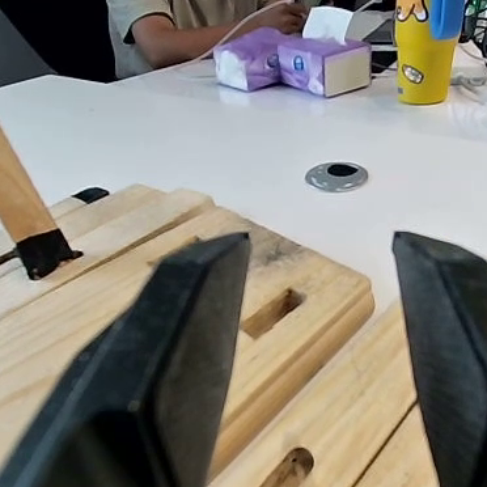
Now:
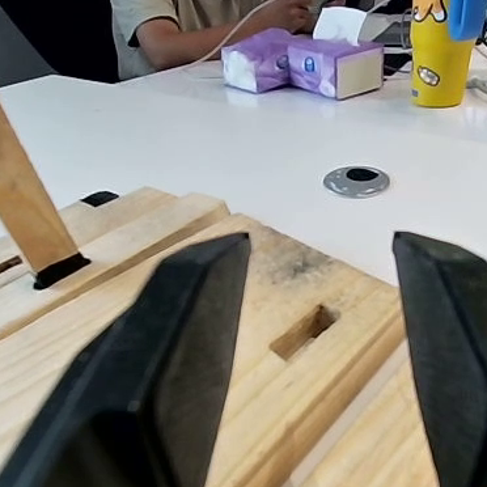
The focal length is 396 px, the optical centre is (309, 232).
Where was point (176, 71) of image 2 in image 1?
[169, 70]
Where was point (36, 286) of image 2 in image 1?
[30, 276]
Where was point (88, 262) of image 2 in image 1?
[80, 254]
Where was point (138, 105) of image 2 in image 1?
[132, 104]
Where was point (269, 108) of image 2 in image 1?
[259, 106]
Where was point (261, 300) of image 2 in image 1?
hidden
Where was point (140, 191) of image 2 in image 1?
[131, 188]
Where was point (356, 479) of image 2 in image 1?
[306, 437]
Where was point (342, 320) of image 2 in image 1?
[307, 302]
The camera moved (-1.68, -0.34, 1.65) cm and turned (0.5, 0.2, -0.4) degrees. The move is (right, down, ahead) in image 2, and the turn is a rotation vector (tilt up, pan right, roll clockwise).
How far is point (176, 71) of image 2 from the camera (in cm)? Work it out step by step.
Match in image 1: (169, 70)
Lens distortion: small
Corrected for the turn = (169, 70) rotated by (-0.5, -0.2, 0.4) degrees = (169, 73)
Shift in x = 169 - 176 = -7 px, too small to triangulate
Depth ~ 80.4 cm
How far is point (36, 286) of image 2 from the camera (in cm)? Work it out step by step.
Match in image 1: (30, 276)
Lens distortion: small
Corrected for the turn = (30, 276) rotated by (-0.5, -0.2, 0.4) degrees = (27, 278)
Shift in x = 27 - 36 = -9 px, too small to triangulate
Depth ~ 21.8 cm
